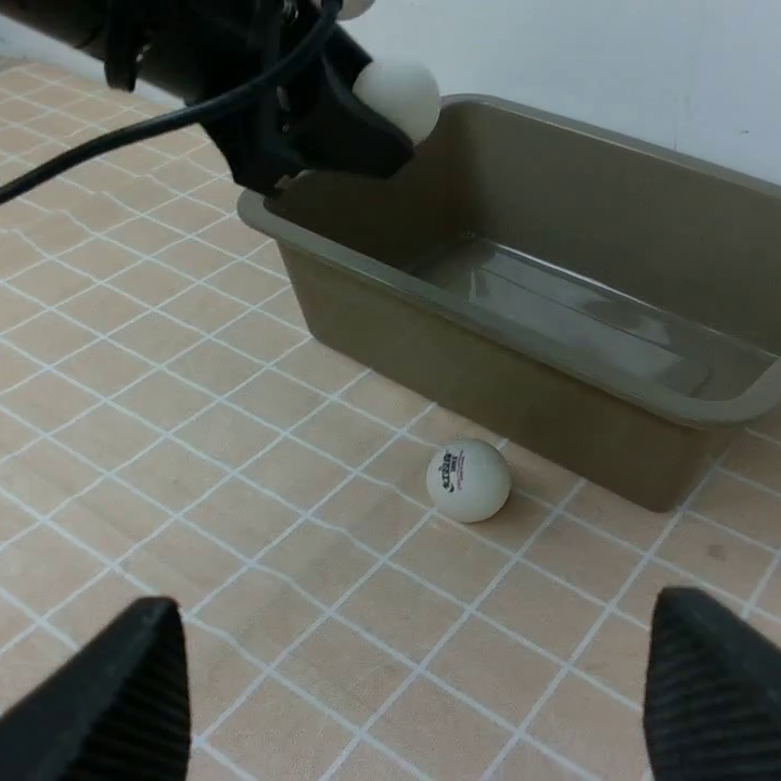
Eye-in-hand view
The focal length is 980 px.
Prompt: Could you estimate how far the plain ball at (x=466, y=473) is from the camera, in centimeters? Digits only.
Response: 45.2

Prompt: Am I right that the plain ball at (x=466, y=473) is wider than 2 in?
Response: no

